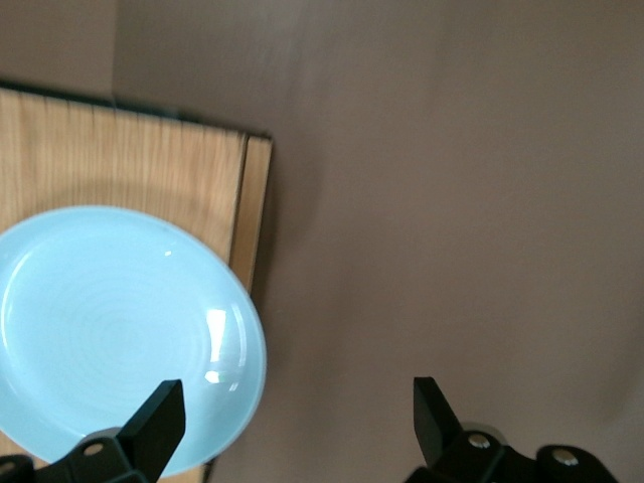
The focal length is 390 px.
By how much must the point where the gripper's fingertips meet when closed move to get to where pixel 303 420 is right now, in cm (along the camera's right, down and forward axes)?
(-1.4, 14.9, 29.3)

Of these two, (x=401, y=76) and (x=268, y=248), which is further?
(x=268, y=248)

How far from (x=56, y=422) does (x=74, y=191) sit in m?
0.16

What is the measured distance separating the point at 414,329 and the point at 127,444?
358mm

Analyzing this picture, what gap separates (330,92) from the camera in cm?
36.7

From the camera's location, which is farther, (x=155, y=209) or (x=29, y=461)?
(x=155, y=209)

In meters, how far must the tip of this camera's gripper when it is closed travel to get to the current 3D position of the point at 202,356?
0.11

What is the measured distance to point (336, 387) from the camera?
17.59 inches

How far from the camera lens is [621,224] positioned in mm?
405

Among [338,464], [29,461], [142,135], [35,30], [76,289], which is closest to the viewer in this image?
[29,461]

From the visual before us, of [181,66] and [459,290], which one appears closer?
[181,66]

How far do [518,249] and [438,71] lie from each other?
0.656ft

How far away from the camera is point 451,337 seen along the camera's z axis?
436 mm

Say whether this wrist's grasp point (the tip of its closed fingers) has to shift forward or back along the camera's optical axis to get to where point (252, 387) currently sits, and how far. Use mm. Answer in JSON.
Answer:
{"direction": "forward", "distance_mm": 90}

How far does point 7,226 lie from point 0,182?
0.086 ft

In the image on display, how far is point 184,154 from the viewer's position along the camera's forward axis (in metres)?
0.22

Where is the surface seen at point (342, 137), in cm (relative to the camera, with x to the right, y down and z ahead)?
(1.8, -10.3, 37.8)

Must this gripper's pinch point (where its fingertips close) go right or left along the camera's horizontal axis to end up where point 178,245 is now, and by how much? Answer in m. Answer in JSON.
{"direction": "left", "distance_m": 0.075}

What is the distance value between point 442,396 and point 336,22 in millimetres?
337

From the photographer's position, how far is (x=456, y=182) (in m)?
0.39

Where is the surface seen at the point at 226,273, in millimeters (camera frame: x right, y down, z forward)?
(-58, 18, 232)

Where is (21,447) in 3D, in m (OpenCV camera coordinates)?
(-0.195, 0.131, 0.249)

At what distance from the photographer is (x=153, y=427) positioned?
0.12 metres

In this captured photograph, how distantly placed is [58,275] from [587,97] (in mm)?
465

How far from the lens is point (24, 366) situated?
250mm

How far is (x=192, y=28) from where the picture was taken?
35.0cm

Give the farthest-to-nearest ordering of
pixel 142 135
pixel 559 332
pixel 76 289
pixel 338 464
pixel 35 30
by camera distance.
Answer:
pixel 338 464 → pixel 559 332 → pixel 35 30 → pixel 76 289 → pixel 142 135
